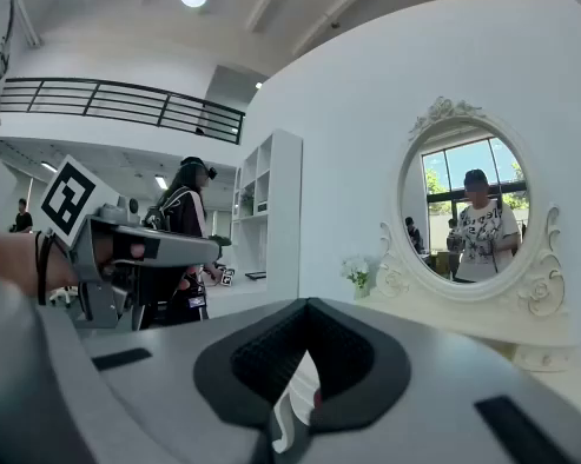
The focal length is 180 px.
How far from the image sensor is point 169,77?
2.697 m

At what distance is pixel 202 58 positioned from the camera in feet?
9.669

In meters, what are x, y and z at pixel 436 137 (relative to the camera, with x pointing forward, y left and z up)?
(0.488, -0.555, 0.351)

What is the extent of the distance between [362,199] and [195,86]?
4537 mm

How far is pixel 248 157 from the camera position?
1.611m

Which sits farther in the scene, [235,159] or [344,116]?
[235,159]

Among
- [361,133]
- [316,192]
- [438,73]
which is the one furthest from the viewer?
[316,192]

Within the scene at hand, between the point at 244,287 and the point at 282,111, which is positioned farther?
the point at 282,111

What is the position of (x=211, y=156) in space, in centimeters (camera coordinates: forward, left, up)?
(283.9, 141.3, 130.4)

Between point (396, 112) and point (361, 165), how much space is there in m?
0.315

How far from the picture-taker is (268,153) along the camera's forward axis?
1333 mm

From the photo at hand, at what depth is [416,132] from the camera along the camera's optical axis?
515 millimetres

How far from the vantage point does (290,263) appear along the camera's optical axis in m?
1.222

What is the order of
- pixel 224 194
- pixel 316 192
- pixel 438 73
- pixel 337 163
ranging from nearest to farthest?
1. pixel 438 73
2. pixel 337 163
3. pixel 316 192
4. pixel 224 194

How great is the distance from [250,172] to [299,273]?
1044mm

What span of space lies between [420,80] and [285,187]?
0.999m

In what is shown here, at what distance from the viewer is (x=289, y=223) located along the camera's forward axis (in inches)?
48.01

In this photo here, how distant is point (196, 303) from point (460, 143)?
1.417 metres

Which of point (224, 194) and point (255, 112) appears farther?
point (224, 194)

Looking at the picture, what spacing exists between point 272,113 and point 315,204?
1.467 meters

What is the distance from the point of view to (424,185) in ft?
1.816

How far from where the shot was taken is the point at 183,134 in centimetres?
257.9

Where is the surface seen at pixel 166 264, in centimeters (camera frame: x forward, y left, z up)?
(15.8, 12.1, -3.4)
